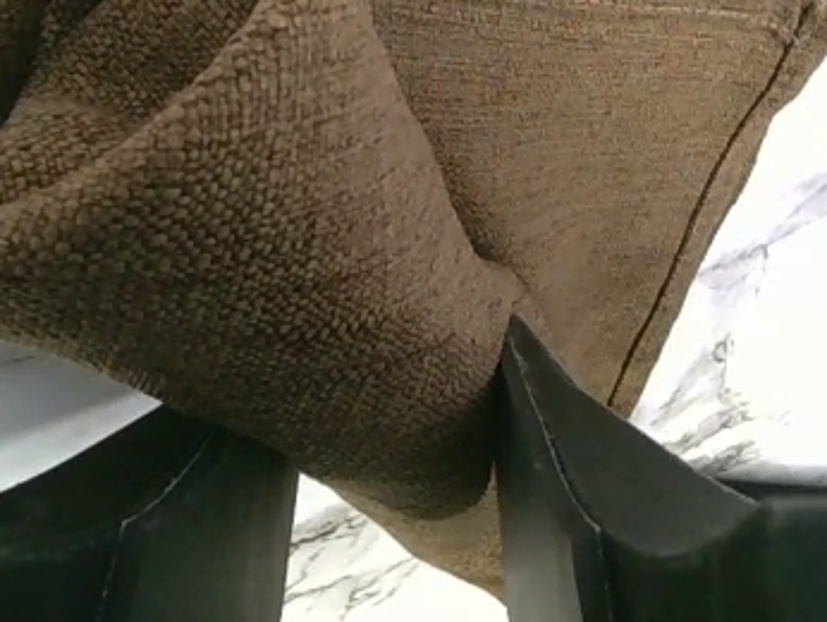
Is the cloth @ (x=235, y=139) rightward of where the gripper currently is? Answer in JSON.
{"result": false}

